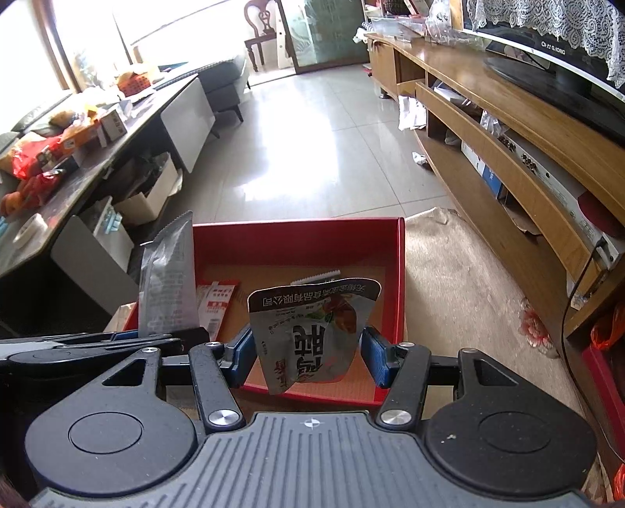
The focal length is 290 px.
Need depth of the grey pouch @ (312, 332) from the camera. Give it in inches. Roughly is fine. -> 5 inches
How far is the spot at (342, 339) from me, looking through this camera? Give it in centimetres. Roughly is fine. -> 13 centimetres
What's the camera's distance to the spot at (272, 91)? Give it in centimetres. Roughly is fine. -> 183 centimetres
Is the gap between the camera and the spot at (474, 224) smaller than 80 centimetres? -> Yes
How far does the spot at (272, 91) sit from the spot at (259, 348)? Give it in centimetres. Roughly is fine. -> 215 centimetres
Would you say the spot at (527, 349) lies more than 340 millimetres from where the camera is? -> No
